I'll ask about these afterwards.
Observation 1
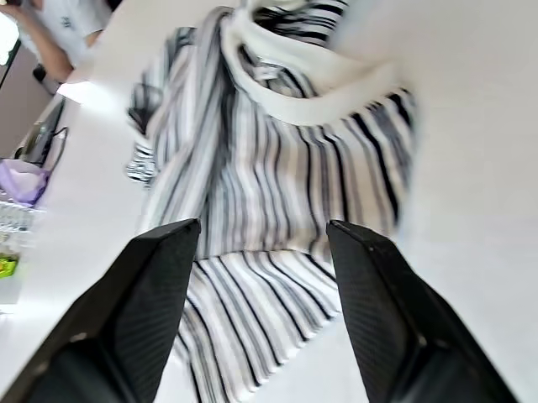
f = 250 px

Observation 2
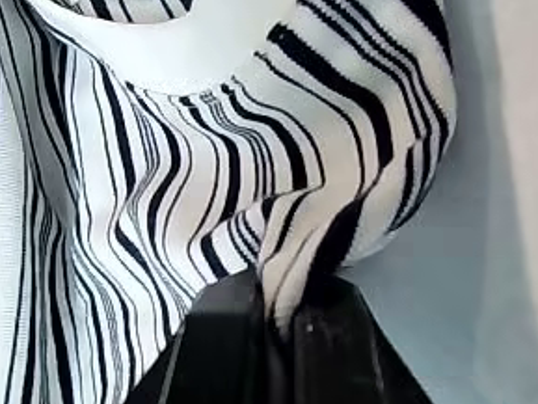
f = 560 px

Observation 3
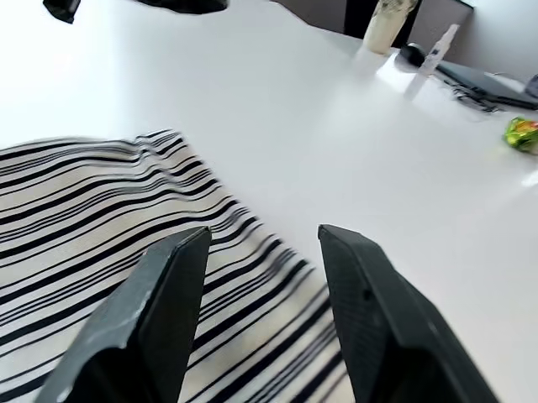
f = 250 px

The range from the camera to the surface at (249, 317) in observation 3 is 13.9 centimeters.
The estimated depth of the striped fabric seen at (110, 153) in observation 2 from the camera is 16.5 centimeters.
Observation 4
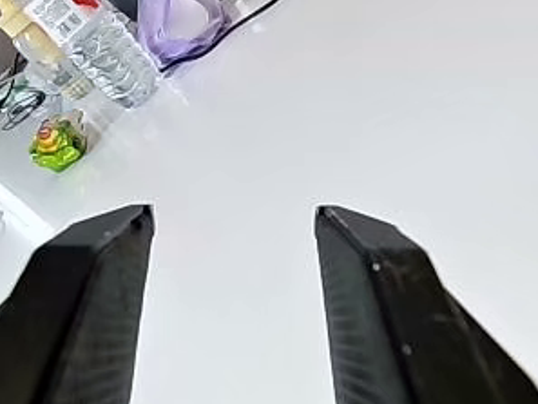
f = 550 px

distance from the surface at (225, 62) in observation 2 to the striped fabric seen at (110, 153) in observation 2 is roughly 5.0 centimeters
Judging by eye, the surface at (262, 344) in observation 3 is 13.2 centimeters from the camera.
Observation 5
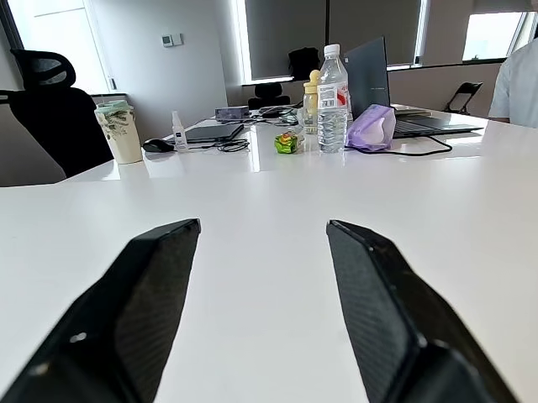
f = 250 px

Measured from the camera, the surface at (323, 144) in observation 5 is 62.2 centimeters away.
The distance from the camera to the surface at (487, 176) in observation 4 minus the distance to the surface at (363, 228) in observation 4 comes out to 15.1 centimeters.
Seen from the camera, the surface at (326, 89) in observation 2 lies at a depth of 11.0 centimeters.
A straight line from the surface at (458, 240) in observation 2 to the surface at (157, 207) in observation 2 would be 7.9 centimeters long.
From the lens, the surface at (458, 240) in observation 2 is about 9.0 centimeters away.
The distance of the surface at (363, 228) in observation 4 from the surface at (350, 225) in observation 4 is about 0.3 centimeters.
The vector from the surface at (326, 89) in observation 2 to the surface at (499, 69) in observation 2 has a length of 3.2 centimeters.
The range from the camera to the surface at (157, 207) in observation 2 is 14.3 centimeters.
